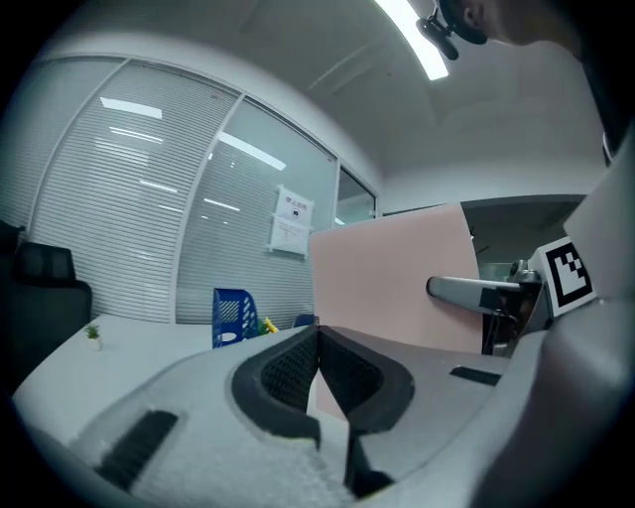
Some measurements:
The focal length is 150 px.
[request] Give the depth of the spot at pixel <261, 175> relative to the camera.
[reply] 95.7 centimetres
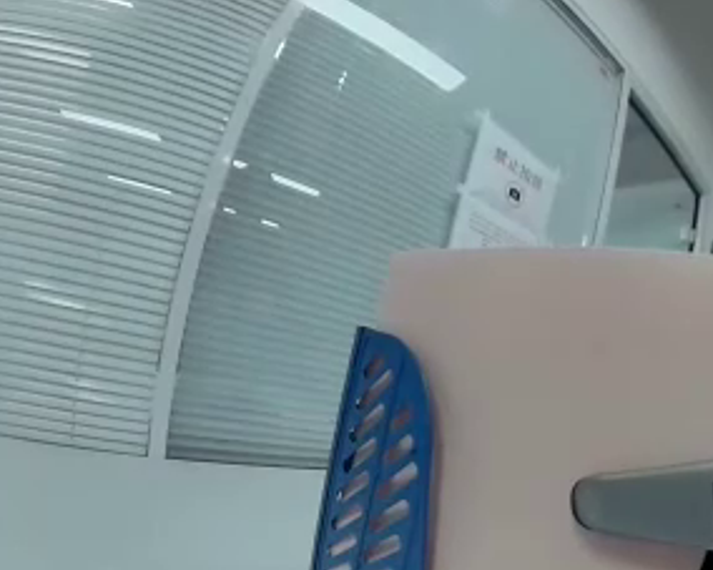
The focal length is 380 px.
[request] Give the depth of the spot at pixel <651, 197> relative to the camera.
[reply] 147.0 centimetres
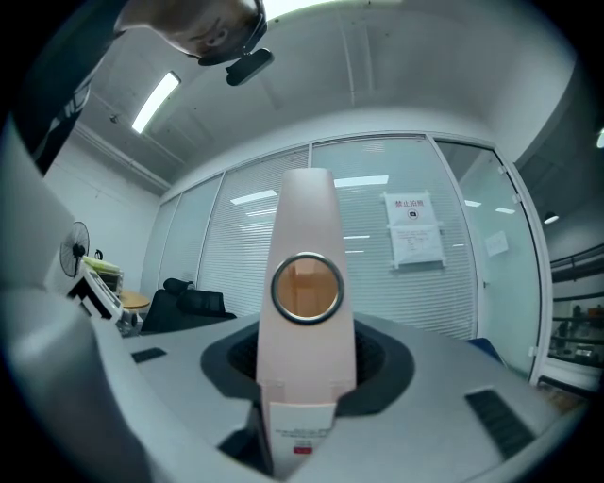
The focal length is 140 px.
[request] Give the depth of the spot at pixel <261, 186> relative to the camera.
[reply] 126.0 centimetres
